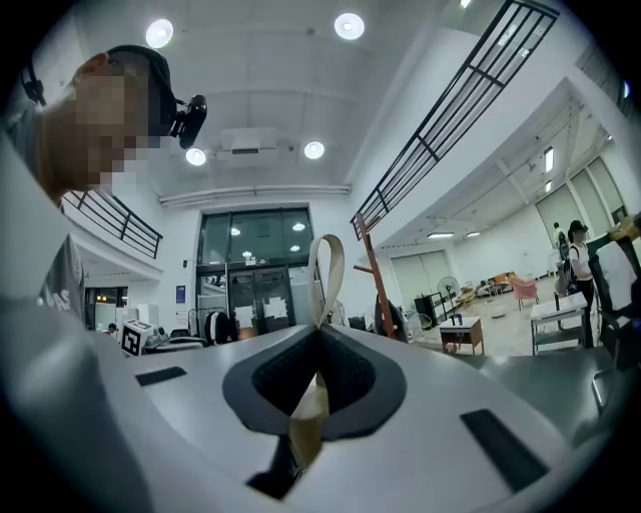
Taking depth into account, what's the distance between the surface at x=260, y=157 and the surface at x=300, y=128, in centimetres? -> Around 134.4 cm, point to point.
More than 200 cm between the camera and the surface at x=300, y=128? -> yes
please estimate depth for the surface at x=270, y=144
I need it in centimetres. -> Looks like 342.5 cm.
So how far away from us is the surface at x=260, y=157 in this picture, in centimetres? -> It's 364.2 cm away.
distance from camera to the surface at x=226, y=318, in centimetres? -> Maybe 335.1 cm.
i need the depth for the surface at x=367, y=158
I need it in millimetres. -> Approximately 3769 mm.
